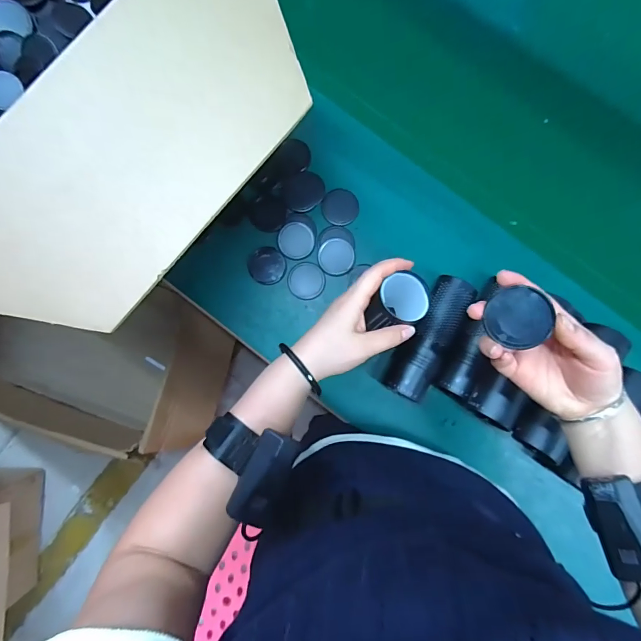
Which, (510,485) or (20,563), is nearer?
(510,485)

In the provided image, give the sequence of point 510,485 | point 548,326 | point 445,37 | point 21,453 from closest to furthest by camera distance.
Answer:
point 548,326 → point 510,485 → point 445,37 → point 21,453

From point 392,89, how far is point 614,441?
558 millimetres

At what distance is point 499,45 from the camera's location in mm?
563

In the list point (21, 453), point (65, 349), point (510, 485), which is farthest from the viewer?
point (21, 453)

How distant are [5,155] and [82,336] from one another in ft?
2.810

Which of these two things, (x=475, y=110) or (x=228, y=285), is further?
(x=475, y=110)

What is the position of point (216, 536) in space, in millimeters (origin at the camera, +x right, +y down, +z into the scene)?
(-86, 178, 319)

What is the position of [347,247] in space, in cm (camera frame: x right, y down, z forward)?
(3.7, -10.1, 53.7)

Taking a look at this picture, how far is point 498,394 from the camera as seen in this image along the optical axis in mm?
433

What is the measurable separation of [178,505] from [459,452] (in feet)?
1.209

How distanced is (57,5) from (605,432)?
0.859 metres

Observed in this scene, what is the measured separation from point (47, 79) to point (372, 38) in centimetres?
46.5

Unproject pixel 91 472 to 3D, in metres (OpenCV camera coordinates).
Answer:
(-0.739, 0.490, 1.245)

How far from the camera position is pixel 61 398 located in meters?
1.050

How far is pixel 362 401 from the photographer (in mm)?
521

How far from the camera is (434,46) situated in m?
0.583

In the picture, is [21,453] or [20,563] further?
[21,453]

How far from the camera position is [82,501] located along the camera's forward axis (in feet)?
3.949

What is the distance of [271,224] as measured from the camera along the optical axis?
1.774 feet

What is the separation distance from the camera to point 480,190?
61.2 cm

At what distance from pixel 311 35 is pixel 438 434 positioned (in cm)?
61.1

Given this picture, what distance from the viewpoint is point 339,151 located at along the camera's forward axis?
1.826 ft
